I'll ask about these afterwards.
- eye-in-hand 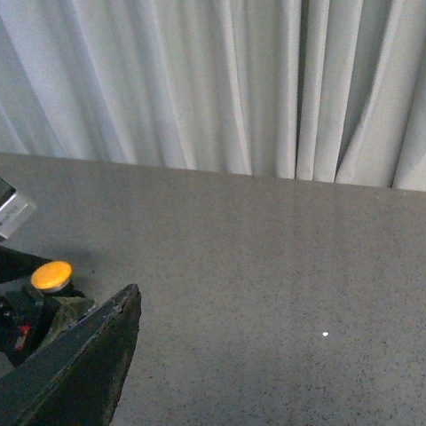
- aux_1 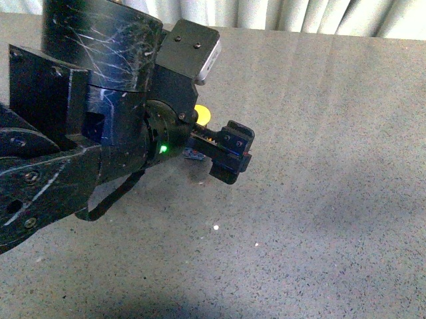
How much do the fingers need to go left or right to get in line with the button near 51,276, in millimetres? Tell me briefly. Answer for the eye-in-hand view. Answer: Close to 217 mm left.
